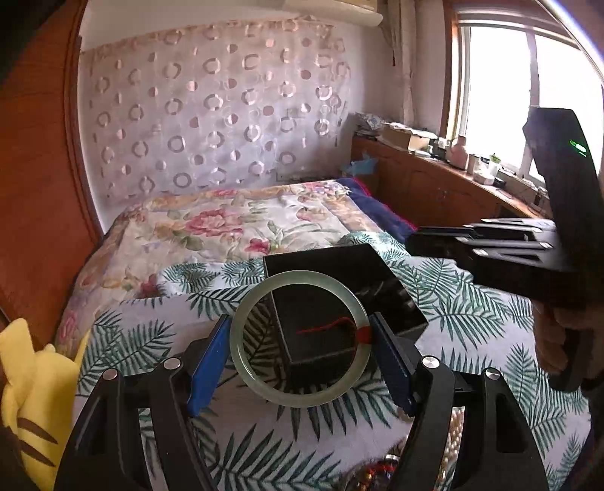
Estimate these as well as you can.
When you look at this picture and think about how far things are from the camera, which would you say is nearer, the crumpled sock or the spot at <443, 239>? I can't answer that: there isn't a crumpled sock in the photo.
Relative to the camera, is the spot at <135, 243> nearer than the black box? no
